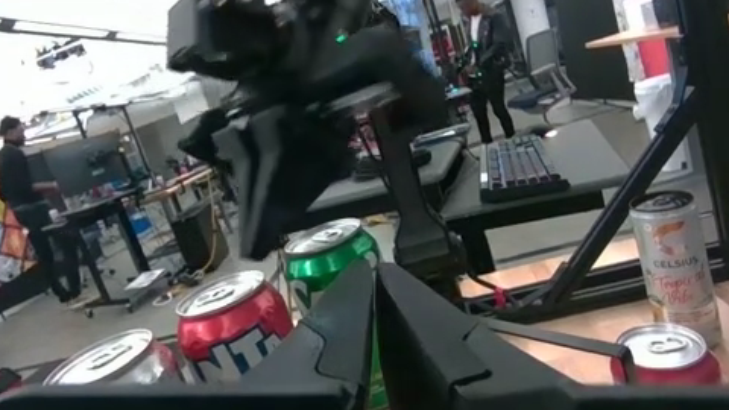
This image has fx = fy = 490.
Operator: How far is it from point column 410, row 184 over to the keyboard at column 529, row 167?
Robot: 508 mm
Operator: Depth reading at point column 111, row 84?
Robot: 4763 mm
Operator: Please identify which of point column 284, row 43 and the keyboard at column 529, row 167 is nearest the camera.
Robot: Point column 284, row 43
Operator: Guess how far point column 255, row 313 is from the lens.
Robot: 265 mm
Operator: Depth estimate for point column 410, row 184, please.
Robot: 618 mm
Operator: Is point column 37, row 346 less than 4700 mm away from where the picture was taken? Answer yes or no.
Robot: Yes
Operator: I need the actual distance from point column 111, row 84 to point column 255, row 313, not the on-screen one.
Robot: 5304 mm
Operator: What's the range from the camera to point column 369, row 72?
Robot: 212 mm
